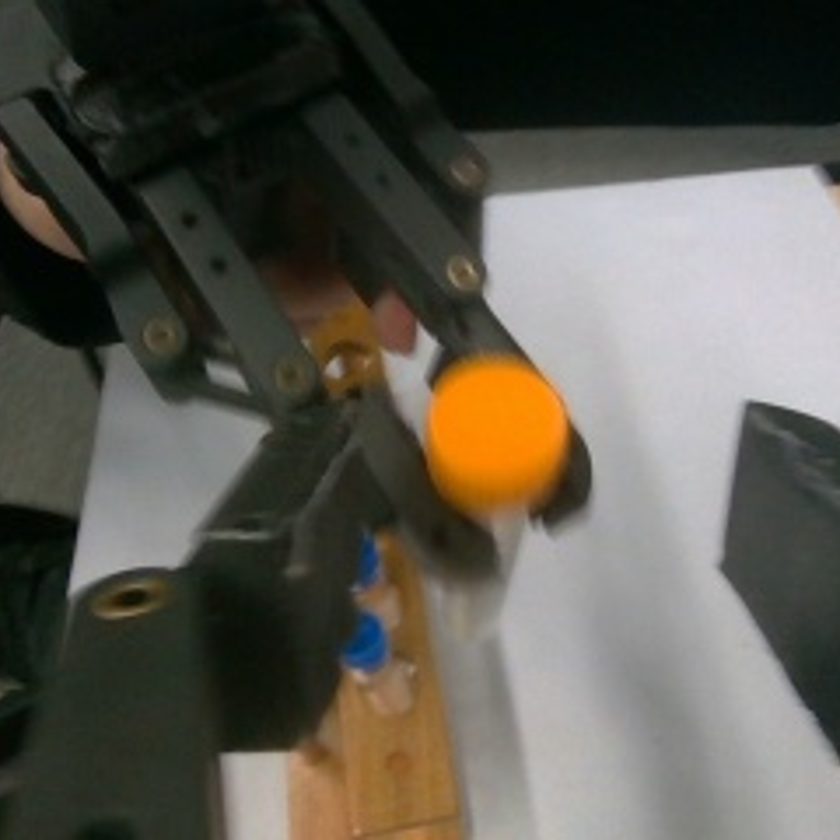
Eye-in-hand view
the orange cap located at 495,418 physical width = 0.020 metres
